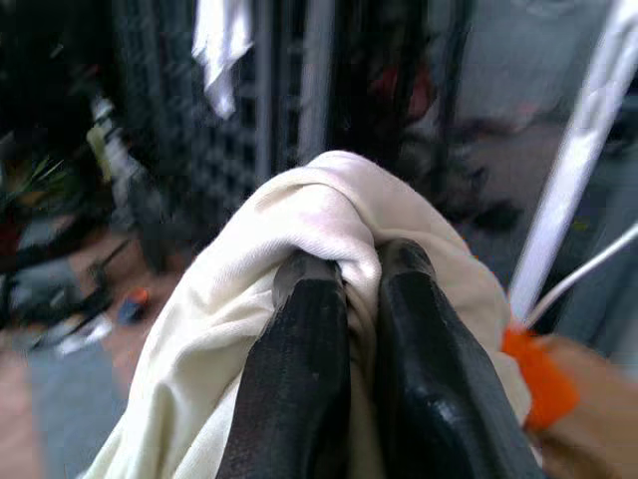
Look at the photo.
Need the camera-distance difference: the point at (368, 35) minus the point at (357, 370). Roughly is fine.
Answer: 88 cm
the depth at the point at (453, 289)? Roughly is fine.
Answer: 11 cm
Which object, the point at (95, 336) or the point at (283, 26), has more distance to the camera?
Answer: The point at (95, 336)
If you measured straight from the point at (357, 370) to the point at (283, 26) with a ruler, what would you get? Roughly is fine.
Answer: 111 cm
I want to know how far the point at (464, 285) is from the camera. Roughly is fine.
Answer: 11 cm
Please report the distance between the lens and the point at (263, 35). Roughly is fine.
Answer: 105 cm
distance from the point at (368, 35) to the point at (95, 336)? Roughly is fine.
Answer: 115 cm
